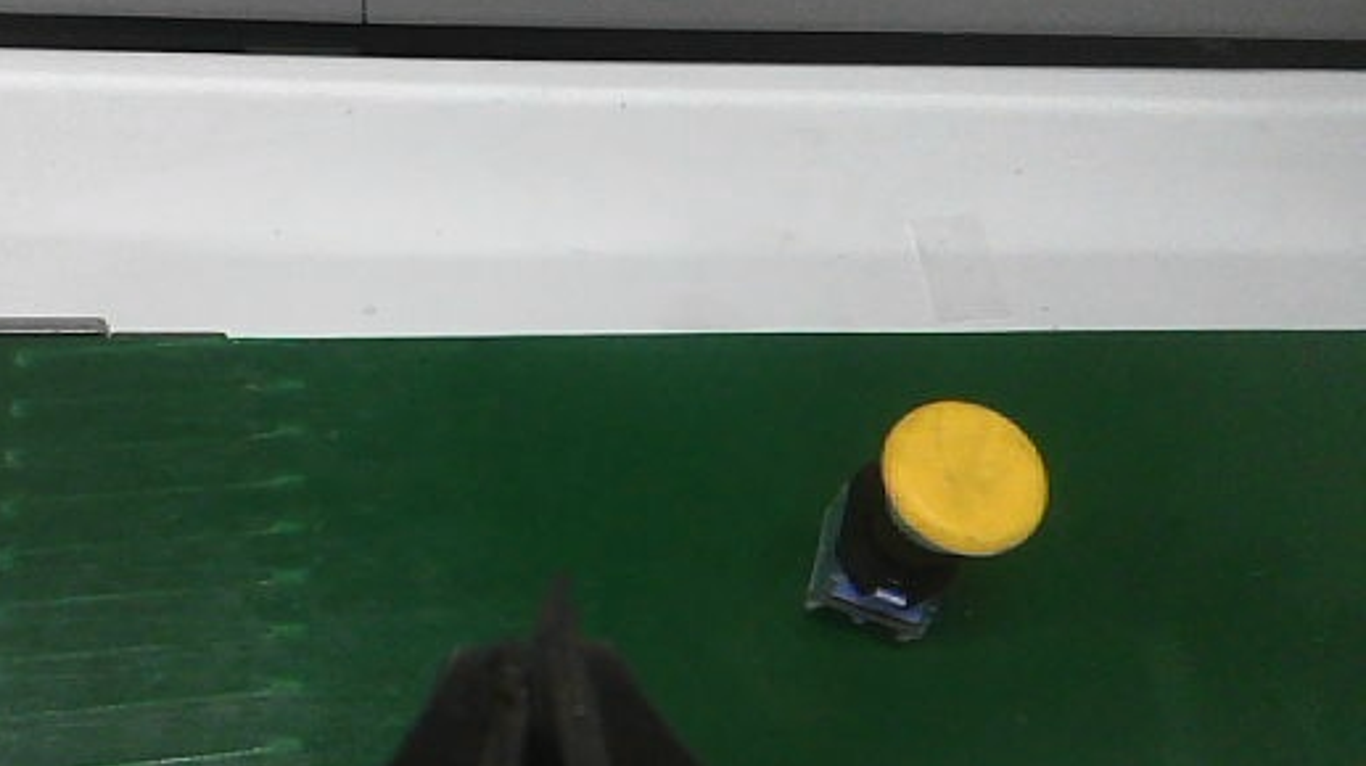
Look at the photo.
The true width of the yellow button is 37 mm.
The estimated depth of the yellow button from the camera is 308 mm.
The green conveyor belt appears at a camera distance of 343 mm.
